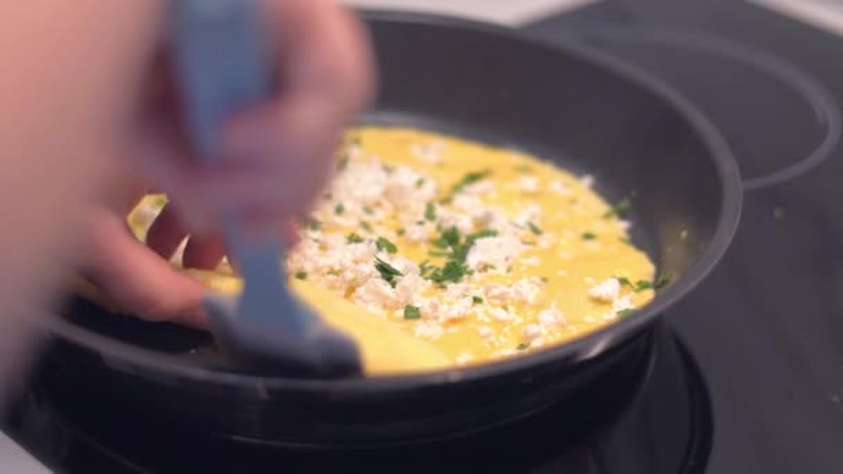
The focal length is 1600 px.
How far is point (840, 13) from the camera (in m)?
0.824
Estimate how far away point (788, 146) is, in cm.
68.9
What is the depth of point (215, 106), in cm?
39.4
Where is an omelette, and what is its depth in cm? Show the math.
Location: (456, 247)
Edge pixels: (132, 214), (664, 276)
Span in pixels = sqrt((664 - 132)^2 + (276 - 214)^2) = 536 px
Physical span: about 20.6 cm
Depth = focal length * physical span / span in pixels = 1600 * 20.6 / 536 = 61.5 cm
